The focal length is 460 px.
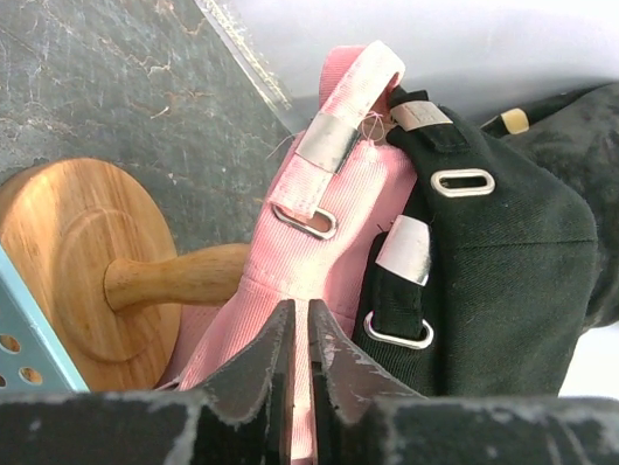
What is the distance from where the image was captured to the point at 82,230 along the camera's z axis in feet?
0.826

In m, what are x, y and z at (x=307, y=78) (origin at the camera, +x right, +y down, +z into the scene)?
(-0.003, -0.215, 0.647)

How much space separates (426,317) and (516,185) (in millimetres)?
63

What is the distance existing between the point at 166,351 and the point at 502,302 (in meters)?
0.246

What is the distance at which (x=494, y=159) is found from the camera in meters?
0.182

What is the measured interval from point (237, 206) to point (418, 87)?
346 mm

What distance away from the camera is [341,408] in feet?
0.214

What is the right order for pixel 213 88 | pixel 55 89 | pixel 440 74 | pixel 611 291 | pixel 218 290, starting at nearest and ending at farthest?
pixel 218 290
pixel 55 89
pixel 213 88
pixel 611 291
pixel 440 74

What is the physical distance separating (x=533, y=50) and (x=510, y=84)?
0.080m

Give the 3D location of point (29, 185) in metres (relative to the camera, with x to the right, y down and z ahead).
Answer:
(-0.139, -0.023, 0.225)

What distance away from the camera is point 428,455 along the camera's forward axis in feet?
0.100

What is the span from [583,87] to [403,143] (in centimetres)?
68.6

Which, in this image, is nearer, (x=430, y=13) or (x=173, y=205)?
(x=173, y=205)

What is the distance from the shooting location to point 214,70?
0.507 m

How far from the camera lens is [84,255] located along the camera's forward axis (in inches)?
9.87

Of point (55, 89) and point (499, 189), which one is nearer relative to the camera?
point (499, 189)

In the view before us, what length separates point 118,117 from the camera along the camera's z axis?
333 millimetres

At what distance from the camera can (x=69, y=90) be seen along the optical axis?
0.289 meters

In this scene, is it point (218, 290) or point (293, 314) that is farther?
point (218, 290)

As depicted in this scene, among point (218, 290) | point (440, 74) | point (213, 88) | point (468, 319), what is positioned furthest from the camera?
point (440, 74)

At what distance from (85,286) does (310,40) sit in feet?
1.424

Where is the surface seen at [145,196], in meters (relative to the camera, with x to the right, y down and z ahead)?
(-0.114, -0.025, 0.318)

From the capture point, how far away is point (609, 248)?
56.7cm
